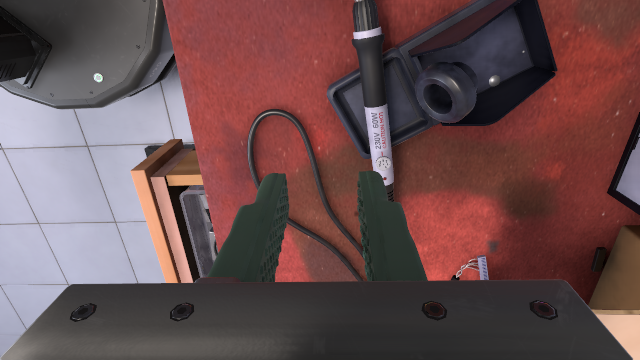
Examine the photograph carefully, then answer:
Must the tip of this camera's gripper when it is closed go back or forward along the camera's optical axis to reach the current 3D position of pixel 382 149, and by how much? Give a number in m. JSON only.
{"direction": "forward", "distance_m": 0.120}

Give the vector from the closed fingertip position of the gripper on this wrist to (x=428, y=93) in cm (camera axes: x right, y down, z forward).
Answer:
(7.6, -6.7, 8.2)

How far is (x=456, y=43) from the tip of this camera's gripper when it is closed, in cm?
13.0

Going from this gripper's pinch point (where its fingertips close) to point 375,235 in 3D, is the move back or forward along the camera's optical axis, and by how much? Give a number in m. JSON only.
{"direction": "back", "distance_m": 0.051}

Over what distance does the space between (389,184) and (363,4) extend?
14.3cm

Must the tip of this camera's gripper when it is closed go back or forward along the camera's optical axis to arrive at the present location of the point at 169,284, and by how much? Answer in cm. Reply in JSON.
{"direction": "back", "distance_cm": 8.6}

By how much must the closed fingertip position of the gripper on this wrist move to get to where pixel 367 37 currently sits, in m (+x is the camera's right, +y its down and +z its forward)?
(0.032, -0.106, 0.082)

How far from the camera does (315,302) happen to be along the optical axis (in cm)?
7.1

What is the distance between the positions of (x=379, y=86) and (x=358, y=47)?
0.033m

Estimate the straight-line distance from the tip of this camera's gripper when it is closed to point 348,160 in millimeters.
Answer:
170

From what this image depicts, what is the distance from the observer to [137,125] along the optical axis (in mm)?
1119

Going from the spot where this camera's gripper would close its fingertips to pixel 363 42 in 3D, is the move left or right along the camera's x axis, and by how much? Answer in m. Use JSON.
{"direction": "right", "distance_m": 0.030}

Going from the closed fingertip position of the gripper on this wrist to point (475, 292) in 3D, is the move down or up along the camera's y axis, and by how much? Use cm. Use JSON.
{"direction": "down", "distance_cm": 1.8}

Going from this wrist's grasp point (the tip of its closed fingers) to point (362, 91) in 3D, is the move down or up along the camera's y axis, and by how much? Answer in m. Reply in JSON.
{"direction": "up", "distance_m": 0.075}

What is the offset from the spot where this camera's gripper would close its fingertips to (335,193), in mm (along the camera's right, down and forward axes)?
(14, 8, 183)

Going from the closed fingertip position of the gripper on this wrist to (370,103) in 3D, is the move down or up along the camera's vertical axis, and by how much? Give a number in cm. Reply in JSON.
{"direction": "up", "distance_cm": 6.5}

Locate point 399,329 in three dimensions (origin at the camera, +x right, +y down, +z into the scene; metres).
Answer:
(0.015, 0.028, 0.064)

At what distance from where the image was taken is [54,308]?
7.2cm

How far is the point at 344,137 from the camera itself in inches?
12.60
